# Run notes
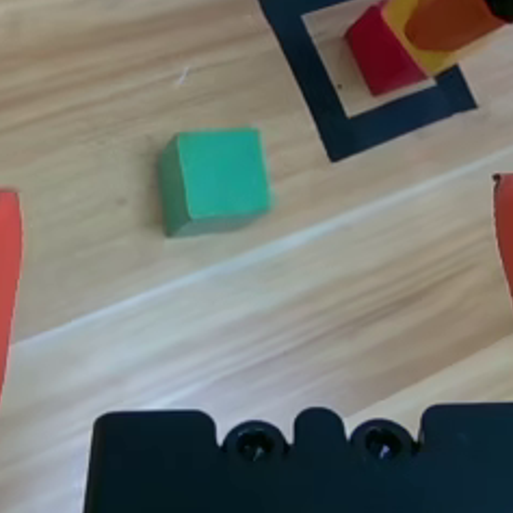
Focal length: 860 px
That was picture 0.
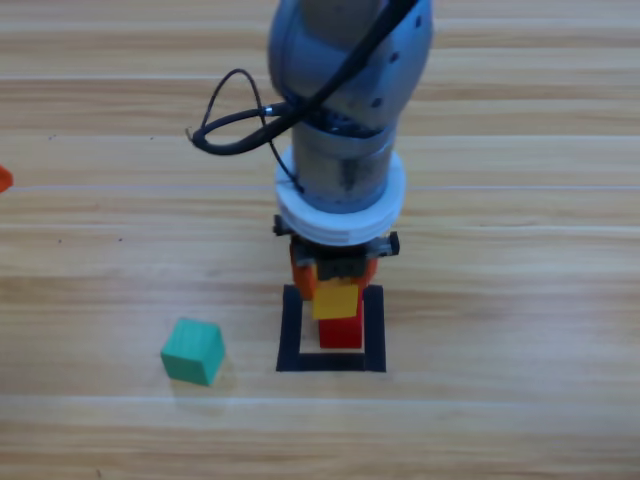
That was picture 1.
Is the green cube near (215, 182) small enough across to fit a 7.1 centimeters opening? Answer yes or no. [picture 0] Yes.
